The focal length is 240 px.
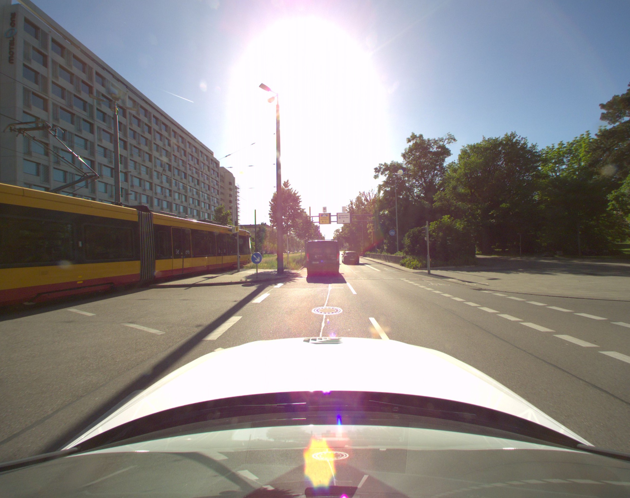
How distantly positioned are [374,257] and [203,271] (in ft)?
86.3

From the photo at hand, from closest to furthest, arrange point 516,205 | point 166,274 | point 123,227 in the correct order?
point 123,227 → point 166,274 → point 516,205

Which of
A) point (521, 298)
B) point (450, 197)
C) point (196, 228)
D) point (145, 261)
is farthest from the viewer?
point (450, 197)

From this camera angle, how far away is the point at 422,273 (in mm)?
15441

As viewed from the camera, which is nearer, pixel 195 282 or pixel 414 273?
pixel 195 282

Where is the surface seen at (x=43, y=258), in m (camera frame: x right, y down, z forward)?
(-7.72, 0.31, 6.59)

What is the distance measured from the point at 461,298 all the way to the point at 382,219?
1163 inches

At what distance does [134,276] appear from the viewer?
9545 millimetres

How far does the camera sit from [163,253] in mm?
10945

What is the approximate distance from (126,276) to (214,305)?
530cm

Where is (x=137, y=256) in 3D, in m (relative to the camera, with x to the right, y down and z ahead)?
(-7.48, 0.35, 9.70)

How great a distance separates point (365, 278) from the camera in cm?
1269

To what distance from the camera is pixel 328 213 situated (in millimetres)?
36726

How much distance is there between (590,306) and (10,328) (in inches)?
532

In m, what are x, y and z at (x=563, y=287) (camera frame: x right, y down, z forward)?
(9.12, 1.48, 8.82)

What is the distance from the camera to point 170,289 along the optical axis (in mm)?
9530

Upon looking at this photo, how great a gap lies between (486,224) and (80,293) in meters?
45.0

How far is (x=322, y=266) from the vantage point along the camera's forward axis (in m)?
13.9

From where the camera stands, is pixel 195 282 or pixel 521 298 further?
pixel 195 282

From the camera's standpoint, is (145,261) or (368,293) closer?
(368,293)

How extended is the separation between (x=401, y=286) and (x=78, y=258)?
11.6 metres

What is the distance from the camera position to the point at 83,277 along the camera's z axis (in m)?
7.60

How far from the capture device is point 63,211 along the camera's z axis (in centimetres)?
713
